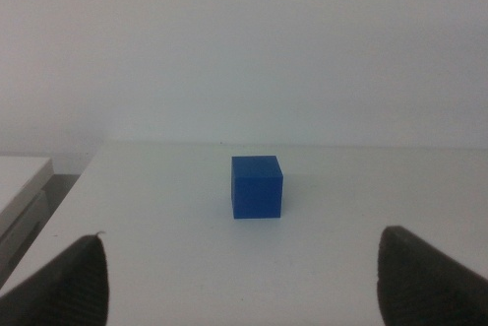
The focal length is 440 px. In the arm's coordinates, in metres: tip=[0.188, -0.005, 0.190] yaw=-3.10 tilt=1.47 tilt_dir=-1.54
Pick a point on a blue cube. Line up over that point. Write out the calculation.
Blue cube: at (257, 185)
Spot straight below the gripper: below the picture
Error right in the picture ≈ 0.032 m
Error up in the picture ≈ 0.288 m
Picture right, in the arm's axes = (cos(yaw), sin(yaw)) = (cos(-3.10), sin(-3.10)) = (-0.999, -0.042)
Picture up, in the arm's axes = (-sin(yaw), cos(yaw)) = (0.042, -0.999)
Move = error right × picture right + error up × picture up = 0.032 × (-0.999, -0.042) + 0.288 × (0.042, -0.999) = (-0.020, -0.289) m
Goal = tip + move = (0.188, -0.005) + (-0.020, -0.289) = (0.168, -0.294) m
Length of the move = √((-0.020)² + (-0.289)²) = 0.290 m
Lined up before moving (within 0.02 m)? 0.290 ≥ 0.02, so no
